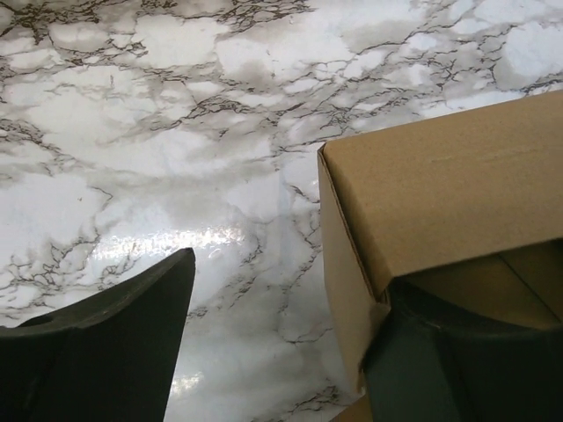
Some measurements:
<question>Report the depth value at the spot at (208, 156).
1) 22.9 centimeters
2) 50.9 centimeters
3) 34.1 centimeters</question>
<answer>1)</answer>
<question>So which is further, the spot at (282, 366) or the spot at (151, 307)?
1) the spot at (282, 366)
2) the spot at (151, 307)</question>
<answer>1)</answer>
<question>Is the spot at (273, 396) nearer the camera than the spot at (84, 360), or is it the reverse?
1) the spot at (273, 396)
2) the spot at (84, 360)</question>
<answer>2)</answer>
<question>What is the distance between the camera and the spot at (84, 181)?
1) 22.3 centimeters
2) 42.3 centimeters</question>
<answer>1)</answer>
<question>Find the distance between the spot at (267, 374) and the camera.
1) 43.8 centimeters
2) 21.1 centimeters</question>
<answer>2)</answer>
